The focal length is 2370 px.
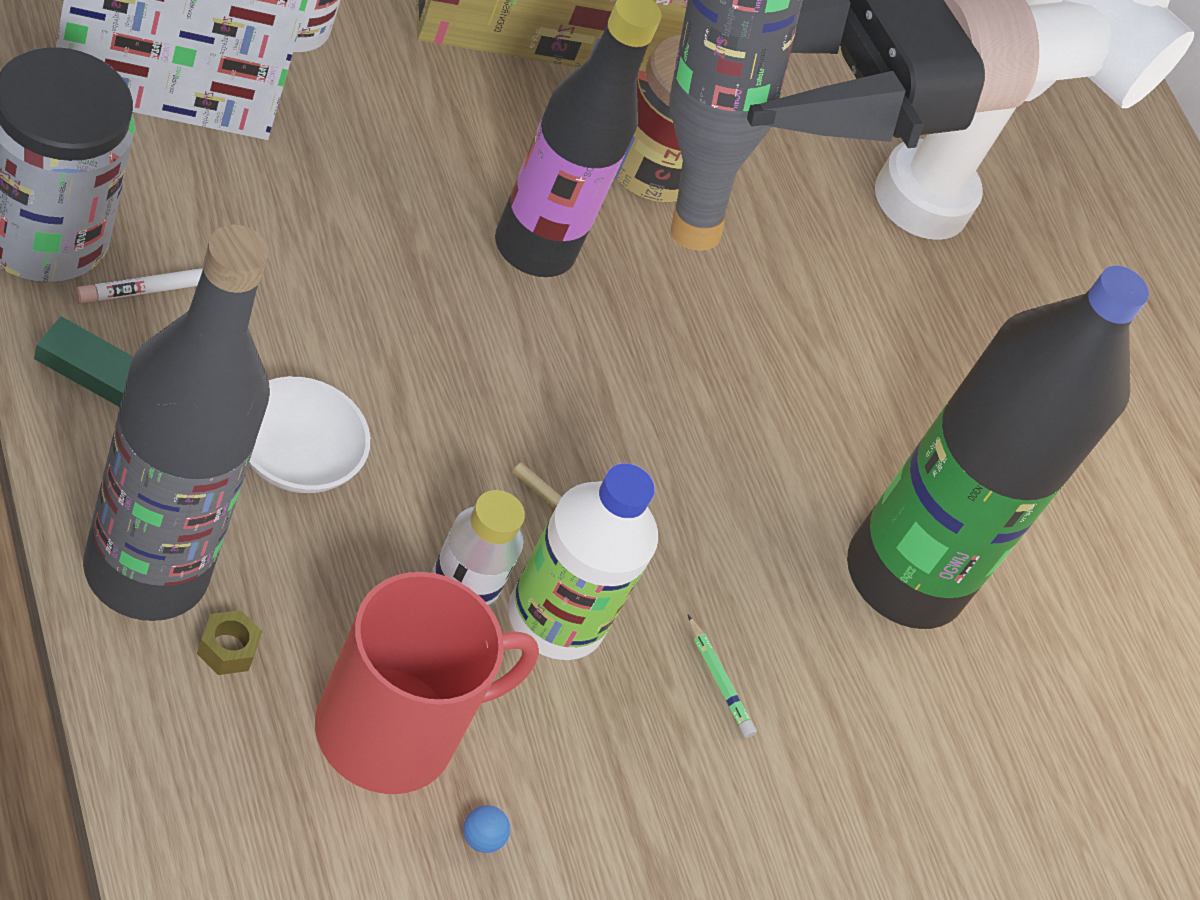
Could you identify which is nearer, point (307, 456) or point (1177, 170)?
point (307, 456)

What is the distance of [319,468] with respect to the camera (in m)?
1.49

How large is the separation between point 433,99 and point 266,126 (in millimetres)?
140

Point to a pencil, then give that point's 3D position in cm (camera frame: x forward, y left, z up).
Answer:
(722, 681), at (148.3, -7.7, -14.5)

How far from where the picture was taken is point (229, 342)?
122.1 cm

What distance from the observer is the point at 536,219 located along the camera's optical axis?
5.249 ft

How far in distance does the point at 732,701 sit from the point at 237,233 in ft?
1.55

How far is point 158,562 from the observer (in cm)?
134.2

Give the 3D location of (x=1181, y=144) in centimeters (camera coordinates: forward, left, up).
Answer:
(194.0, -47.7, 25.1)

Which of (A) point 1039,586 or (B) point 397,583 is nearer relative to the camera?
(B) point 397,583

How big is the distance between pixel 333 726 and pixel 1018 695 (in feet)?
1.56

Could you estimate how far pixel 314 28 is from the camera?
1682mm

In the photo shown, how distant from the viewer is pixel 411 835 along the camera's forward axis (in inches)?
53.71

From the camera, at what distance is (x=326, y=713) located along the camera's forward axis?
1361 millimetres

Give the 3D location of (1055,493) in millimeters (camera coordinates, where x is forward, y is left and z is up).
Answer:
(1459, -281, -27)

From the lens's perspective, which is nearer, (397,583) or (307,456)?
(397,583)

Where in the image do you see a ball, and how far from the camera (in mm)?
(486, 829), 1352 mm

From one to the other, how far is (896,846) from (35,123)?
683 mm

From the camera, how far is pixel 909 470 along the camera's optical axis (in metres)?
1.50
